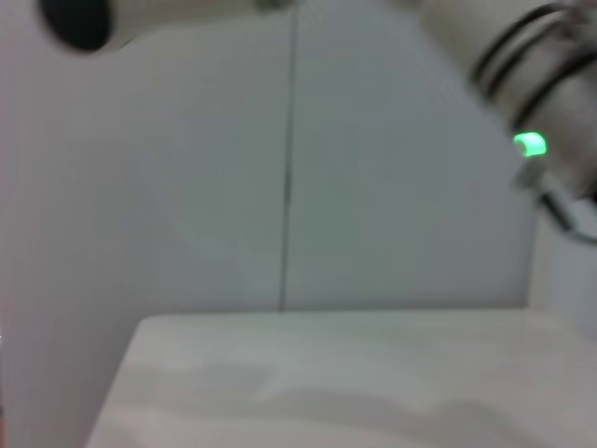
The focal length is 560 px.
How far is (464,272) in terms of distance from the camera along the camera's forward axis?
0.812 metres

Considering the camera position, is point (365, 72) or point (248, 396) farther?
point (365, 72)

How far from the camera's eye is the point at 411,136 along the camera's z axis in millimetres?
758

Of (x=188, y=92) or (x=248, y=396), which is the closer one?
(x=248, y=396)

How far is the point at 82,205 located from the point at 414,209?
43.3 centimetres

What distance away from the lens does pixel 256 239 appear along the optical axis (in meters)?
0.748

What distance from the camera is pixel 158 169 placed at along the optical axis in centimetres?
70.9

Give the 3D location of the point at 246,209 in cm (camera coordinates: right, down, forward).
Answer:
(-7.6, -2.1, 73.8)

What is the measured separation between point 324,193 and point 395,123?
132mm

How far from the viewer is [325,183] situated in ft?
2.463

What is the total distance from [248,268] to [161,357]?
0.619 feet

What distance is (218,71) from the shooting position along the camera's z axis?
0.701 meters

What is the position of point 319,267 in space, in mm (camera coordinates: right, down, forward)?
(20, 57, 771)

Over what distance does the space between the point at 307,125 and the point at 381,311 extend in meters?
0.272

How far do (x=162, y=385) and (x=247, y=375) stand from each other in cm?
8.1

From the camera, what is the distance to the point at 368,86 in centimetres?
73.5

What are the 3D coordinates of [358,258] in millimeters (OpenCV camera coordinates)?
(75, 45, 781)

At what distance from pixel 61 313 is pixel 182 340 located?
18.3 cm

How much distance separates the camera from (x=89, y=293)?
72.3cm

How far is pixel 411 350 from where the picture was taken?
625 millimetres
